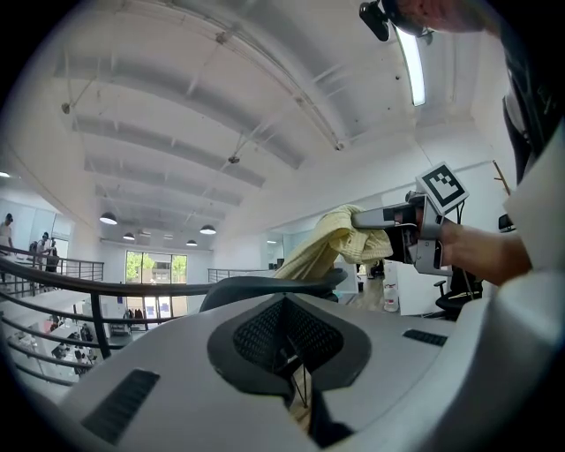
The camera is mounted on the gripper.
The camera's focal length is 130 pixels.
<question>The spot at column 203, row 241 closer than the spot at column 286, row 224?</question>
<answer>No</answer>
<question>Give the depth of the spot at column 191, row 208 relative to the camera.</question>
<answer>Approximately 4.81 m</answer>
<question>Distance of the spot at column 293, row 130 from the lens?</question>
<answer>Approximately 2.36 m</answer>
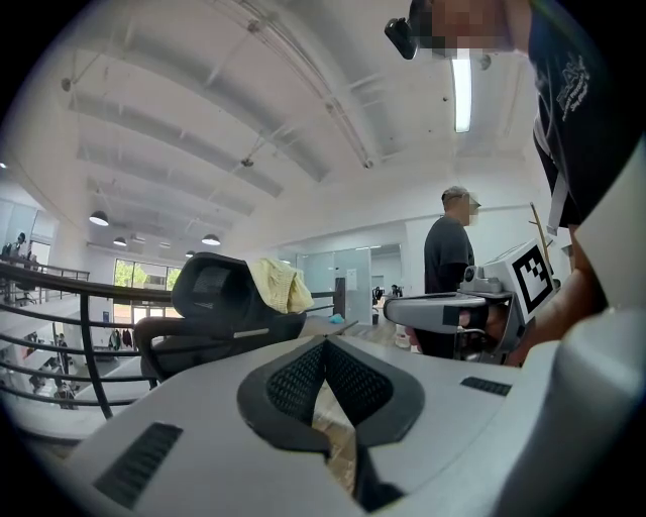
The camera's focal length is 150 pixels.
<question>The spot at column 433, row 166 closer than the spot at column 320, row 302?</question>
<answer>Yes</answer>
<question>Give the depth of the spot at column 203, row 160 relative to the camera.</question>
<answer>Approximately 2.37 m</answer>
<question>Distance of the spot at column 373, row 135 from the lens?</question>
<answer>Approximately 2.08 m</answer>
